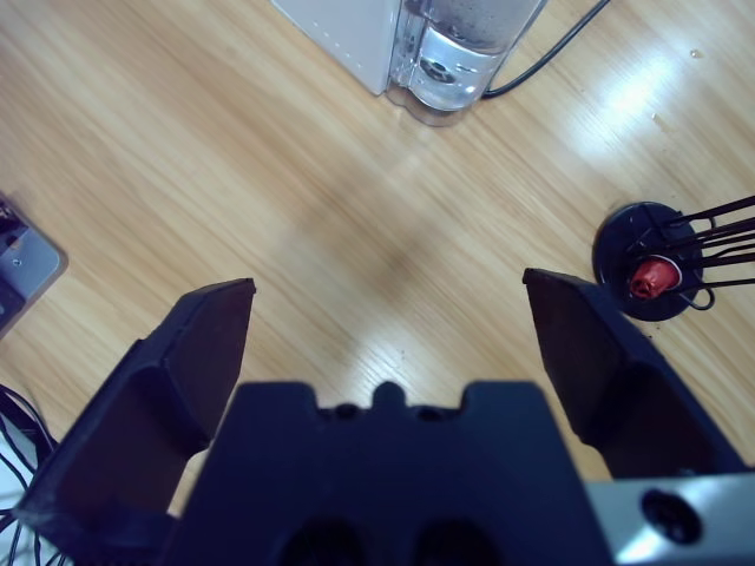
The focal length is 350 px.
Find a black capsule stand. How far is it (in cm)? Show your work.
Location: (645, 230)
Edge pixels: (672, 209), (677, 314)
Apparent span = √((677 − 672)² + (314 − 209)²) = 105 px
True span ≈ 9.7 cm
Distance = focal length × true span ÷ apparent span = 350 × 9.7 ÷ 105 = 32.3 cm
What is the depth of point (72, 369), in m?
0.266
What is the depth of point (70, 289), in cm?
26.9
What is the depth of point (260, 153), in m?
0.292
